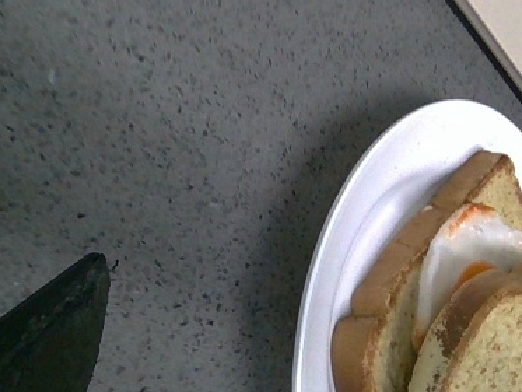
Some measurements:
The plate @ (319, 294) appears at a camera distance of 8 inches.
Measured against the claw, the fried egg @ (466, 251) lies right.
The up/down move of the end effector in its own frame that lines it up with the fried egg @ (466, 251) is 3 inches down.
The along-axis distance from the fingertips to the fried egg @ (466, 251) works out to 5 inches.
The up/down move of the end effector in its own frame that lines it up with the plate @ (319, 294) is 3 inches down.
